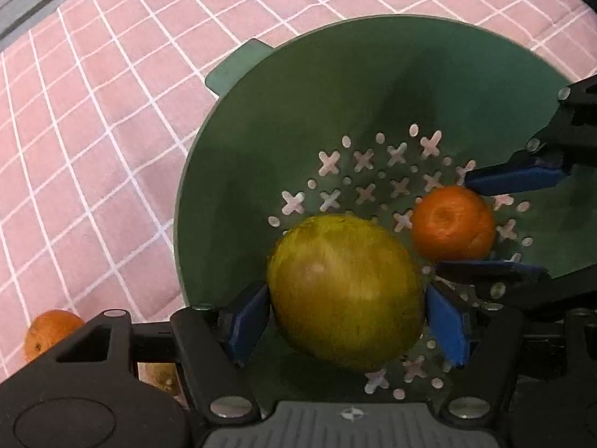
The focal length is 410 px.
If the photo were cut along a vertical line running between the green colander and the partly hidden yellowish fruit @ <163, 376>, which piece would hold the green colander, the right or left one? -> Right.
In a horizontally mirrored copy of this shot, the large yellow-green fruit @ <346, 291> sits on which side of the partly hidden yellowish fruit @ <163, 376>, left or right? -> Left.
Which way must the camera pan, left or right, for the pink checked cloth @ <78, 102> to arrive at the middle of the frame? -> Left.
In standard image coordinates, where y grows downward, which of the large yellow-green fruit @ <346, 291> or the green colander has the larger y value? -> The large yellow-green fruit.
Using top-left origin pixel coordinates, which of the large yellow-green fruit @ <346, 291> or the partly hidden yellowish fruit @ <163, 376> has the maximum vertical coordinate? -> The partly hidden yellowish fruit.
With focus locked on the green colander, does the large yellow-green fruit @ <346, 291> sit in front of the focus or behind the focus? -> In front of the focus.
